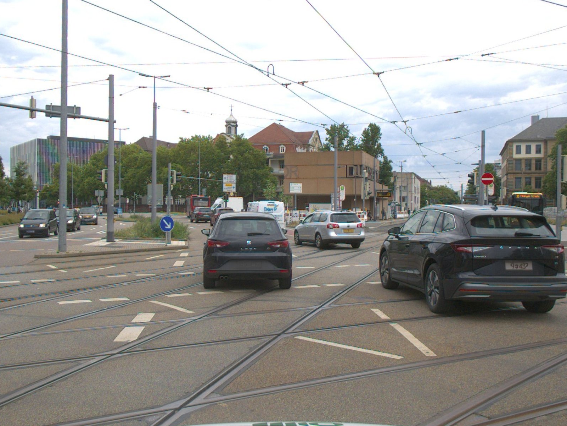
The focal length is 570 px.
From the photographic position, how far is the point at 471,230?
26.7ft

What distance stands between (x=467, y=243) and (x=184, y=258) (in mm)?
11053

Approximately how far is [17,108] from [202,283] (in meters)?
17.5

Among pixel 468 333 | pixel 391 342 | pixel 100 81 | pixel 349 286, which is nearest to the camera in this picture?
pixel 391 342

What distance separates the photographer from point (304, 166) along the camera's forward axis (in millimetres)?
65776

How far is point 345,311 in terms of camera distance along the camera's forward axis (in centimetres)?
869

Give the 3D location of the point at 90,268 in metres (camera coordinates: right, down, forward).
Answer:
(-4.87, 1.34, 14.31)

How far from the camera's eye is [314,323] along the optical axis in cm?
772

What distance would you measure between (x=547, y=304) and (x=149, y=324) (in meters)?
5.82

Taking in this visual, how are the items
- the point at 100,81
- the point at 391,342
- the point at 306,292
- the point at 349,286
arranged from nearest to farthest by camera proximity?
the point at 391,342 → the point at 306,292 → the point at 349,286 → the point at 100,81

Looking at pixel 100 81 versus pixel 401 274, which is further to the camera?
pixel 100 81

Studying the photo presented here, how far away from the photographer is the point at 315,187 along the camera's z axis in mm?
65364

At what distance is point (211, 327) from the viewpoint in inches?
292

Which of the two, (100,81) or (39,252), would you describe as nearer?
(39,252)

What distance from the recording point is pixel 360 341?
21.9 feet

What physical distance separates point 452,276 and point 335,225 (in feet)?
44.7

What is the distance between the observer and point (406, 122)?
2779 centimetres

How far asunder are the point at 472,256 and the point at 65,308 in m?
6.04

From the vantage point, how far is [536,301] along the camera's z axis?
890 cm

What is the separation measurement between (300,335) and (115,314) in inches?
117

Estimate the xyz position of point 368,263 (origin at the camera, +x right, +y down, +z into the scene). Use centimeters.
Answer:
(239, 136, 1615)

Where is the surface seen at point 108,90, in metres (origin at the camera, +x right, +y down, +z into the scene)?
(-7.95, -5.29, 25.81)

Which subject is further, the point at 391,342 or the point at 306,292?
the point at 306,292
